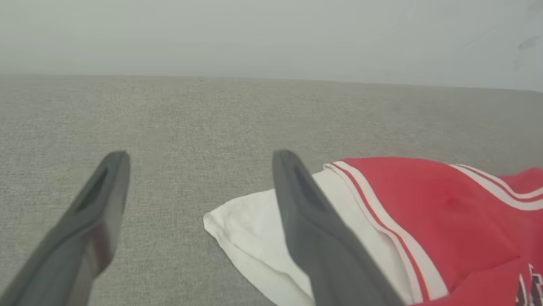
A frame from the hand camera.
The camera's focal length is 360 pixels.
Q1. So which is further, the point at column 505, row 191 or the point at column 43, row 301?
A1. Of the point at column 505, row 191 and the point at column 43, row 301, the one with the larger depth is the point at column 505, row 191.

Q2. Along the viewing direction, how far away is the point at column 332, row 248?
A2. The estimated depth of the point at column 332, row 248 from the camera is 0.076 m.

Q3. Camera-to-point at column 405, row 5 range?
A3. Looking through the camera, the point at column 405, row 5 is about 0.629 m away.

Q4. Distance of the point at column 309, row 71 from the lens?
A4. The depth of the point at column 309, row 71 is 0.659 m.

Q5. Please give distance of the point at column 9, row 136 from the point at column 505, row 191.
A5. distance from the point at column 9, row 136 to the point at column 505, row 191 is roughly 0.410 m

